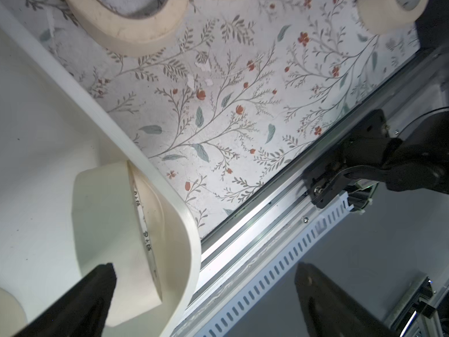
| the roll at (387, 10) vertical alignment error from the tool axis, hand camera | 151 mm up |
| L/R offset from the fingertips to the roll at (387, 10) | 284 mm to the right |
| the roll at (387, 10) depth along approach from the fingertips | 301 mm |
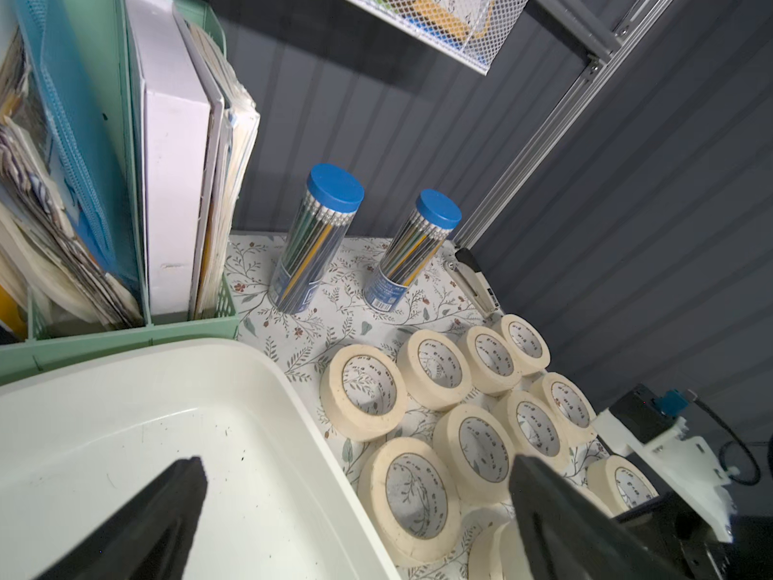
| L/R offset from the fingertips to the roll at (365, 395) | 17 mm to the right |
| the roll at (365, 395) depth along approach from the fingertips | 281 mm |
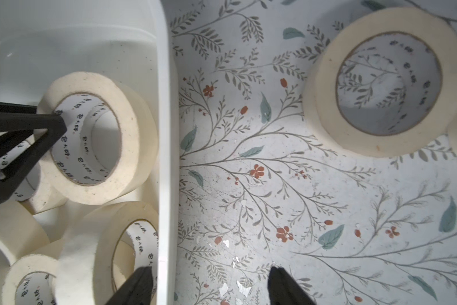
| L/R offset from the fingertips to the roll at (93, 172) | 147 mm to the left |
| the roll at (93, 172) depth along approach from the fingertips | 146 mm |
